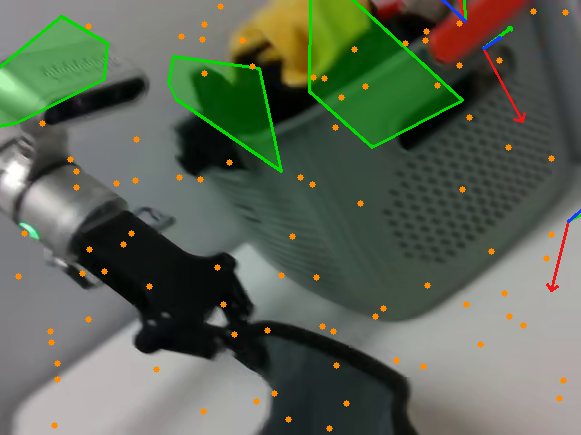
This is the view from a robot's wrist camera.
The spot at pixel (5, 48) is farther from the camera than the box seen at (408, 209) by 9.0 centimetres.
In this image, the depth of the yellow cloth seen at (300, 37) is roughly 45.9 centimetres.
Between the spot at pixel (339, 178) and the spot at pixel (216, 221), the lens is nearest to the spot at pixel (339, 178).
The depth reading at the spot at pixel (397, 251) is 52.5 centimetres.
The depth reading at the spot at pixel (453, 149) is 53.0 centimetres.
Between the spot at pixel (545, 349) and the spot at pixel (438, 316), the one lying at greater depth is the spot at pixel (438, 316).
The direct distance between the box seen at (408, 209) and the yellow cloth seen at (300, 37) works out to 18.6 centimetres.
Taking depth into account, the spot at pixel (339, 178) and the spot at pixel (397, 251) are 10.0 centimetres apart.
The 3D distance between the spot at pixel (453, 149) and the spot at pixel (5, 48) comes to 49.2 centimetres.
